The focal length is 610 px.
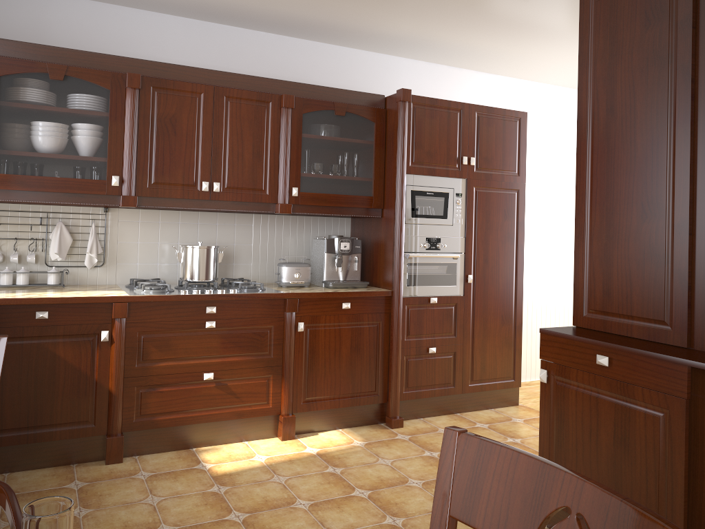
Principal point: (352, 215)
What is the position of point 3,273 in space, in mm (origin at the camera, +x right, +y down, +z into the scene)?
(-1824, 303, 3177)

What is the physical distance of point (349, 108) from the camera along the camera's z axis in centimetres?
373

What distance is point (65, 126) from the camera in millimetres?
3016

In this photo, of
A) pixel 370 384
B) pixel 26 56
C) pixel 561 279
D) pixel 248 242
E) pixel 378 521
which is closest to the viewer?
pixel 378 521

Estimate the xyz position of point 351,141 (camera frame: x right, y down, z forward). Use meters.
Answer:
(-0.01, -0.46, 3.74)

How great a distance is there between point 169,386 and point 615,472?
2109 mm

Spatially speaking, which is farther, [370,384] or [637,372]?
[370,384]

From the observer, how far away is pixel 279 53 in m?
4.02

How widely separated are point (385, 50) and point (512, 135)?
3.50ft

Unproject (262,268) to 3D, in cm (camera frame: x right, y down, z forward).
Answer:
(-58, 34, 395)

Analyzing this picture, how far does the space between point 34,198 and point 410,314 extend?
2187 mm

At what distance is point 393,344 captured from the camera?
3648 mm

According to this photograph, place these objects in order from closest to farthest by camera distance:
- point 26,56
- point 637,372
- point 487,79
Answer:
1. point 637,372
2. point 26,56
3. point 487,79

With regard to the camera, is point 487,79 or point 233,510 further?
point 487,79

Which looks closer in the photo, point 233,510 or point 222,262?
point 233,510

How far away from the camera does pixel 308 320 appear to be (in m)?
3.46

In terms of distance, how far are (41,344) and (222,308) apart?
2.83 feet

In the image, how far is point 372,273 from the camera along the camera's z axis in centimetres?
394

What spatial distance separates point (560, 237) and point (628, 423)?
10.6 feet

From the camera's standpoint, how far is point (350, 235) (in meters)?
4.23

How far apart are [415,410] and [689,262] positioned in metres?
2.17

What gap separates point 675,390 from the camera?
1917mm

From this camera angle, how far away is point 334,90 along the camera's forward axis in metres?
3.70
